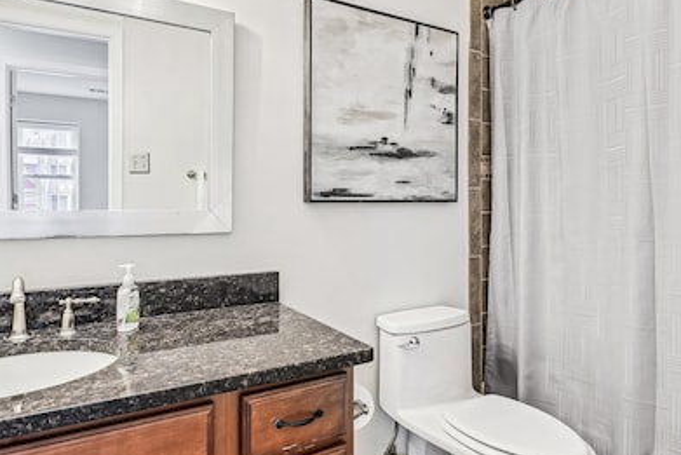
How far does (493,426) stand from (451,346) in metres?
0.33

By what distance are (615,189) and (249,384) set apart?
1.48m

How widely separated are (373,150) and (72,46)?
1028mm

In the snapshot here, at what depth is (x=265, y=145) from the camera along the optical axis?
1.60 meters

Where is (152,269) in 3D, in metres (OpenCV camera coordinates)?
(-0.56, 0.12, 1.42)

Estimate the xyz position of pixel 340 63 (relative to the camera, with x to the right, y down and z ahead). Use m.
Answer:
(0.00, -0.60, 1.71)

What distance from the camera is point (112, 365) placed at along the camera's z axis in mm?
1003

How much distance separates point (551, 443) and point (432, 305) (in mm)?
665

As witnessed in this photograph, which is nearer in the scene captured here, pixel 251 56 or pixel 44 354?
pixel 44 354

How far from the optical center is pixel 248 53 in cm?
155

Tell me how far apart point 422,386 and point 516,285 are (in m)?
0.63

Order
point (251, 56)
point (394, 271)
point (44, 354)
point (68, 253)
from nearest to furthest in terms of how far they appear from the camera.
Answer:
point (44, 354) → point (68, 253) → point (251, 56) → point (394, 271)

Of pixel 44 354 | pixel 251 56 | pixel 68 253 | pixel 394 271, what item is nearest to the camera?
pixel 44 354

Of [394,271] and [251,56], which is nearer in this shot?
[251,56]

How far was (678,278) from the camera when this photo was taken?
1559mm

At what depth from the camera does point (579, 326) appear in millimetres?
1850

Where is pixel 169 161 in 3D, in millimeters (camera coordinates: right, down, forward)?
(-520, -204, 1434)

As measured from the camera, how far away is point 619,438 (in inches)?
67.8

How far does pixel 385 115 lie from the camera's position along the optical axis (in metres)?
1.83

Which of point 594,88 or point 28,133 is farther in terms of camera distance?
point 594,88

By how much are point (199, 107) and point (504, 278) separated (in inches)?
57.3

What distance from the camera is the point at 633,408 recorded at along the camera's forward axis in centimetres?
168

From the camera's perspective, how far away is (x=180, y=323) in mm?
1323
